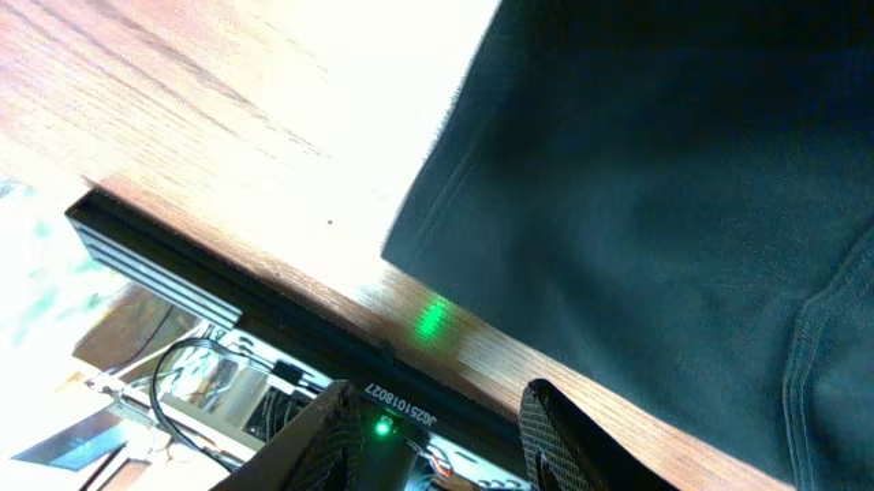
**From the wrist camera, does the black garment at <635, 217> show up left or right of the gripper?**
right

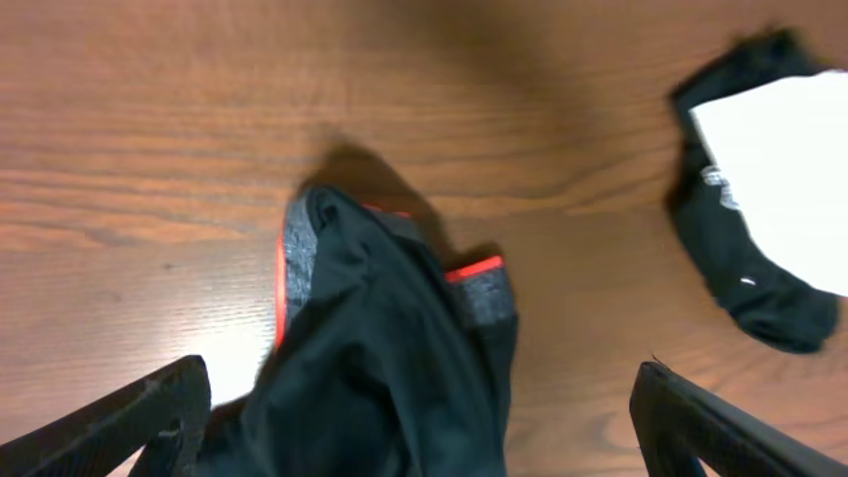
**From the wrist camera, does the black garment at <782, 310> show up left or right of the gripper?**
right

